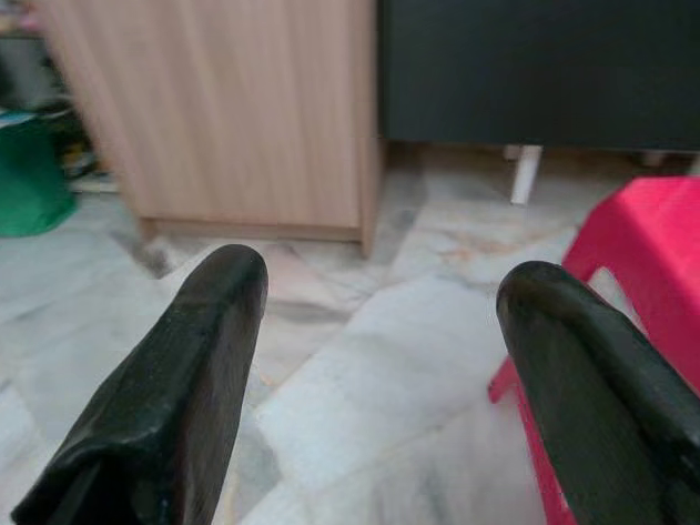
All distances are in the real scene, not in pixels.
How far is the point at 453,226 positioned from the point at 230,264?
1.092m

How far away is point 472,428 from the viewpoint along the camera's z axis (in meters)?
0.739

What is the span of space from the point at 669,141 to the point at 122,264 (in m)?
1.256

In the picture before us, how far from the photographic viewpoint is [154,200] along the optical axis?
1038 mm

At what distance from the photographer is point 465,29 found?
85.2cm

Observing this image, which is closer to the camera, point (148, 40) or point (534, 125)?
point (148, 40)

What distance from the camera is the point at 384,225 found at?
1156mm

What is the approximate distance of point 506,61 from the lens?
0.876m

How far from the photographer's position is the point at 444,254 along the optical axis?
1.062 metres

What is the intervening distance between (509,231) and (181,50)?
0.830m

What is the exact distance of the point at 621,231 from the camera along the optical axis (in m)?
0.432

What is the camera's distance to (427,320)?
91.3 centimetres

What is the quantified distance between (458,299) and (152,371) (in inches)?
36.70

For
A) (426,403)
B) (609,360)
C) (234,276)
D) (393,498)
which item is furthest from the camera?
(426,403)

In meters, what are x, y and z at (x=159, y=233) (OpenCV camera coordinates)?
(-0.492, -0.074, 1.155)

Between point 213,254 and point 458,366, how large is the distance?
2.594 feet

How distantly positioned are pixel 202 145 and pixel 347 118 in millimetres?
313

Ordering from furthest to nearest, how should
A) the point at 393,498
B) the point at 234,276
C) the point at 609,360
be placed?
1. the point at 393,498
2. the point at 234,276
3. the point at 609,360

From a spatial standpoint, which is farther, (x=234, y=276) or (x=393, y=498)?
(x=393, y=498)

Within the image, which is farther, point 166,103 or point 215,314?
point 166,103

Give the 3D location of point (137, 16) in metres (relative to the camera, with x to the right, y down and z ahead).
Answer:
(-0.372, -0.431, 0.779)

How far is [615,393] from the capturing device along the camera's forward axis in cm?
6.4

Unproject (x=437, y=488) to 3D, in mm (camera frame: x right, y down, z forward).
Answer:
(132, 340, 671)
